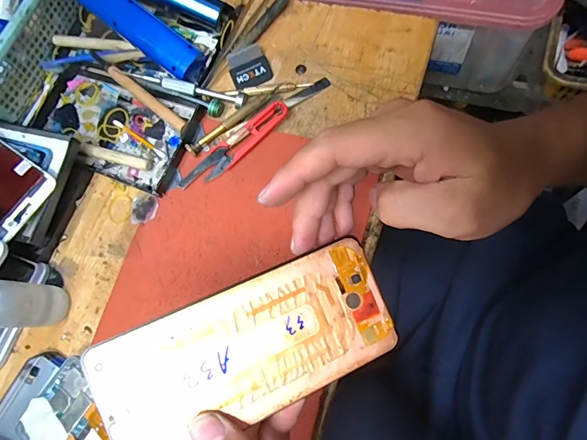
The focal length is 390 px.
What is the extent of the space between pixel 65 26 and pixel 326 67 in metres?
0.29

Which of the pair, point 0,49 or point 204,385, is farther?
point 0,49

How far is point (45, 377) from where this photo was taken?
334 millimetres

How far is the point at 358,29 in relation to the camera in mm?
392

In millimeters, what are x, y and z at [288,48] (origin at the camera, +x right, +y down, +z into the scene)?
(-5, -175, 400)

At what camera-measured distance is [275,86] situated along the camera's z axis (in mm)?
384

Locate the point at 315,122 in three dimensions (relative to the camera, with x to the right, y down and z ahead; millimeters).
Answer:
(21, -93, 374)

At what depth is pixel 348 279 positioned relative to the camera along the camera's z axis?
0.728 feet

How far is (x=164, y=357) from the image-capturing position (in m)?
0.19

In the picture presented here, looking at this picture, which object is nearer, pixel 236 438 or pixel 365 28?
pixel 236 438

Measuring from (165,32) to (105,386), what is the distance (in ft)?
1.04

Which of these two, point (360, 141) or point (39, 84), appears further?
point (39, 84)

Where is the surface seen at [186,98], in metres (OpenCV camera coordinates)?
(-0.104, -0.118, 0.381)

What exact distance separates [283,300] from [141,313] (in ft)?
0.60

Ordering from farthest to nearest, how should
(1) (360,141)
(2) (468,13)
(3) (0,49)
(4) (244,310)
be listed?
(2) (468,13), (3) (0,49), (4) (244,310), (1) (360,141)

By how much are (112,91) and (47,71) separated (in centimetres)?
7.2

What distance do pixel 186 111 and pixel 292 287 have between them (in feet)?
0.81

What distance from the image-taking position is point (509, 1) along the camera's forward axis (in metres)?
0.41

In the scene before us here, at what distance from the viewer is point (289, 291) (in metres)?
0.21

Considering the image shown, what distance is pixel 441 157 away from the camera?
0.602 ft

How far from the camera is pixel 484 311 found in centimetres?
43.2

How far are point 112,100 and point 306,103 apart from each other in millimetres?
200

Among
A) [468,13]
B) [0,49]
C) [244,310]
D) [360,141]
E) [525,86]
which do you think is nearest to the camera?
[360,141]
